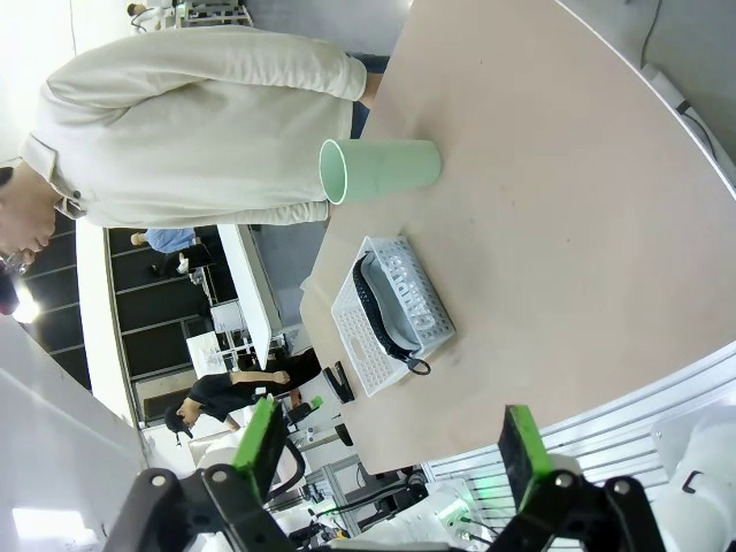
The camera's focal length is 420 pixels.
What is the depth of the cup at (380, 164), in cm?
52.9
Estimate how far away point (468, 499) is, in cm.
74.2
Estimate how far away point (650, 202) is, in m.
0.320
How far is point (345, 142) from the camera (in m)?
0.474
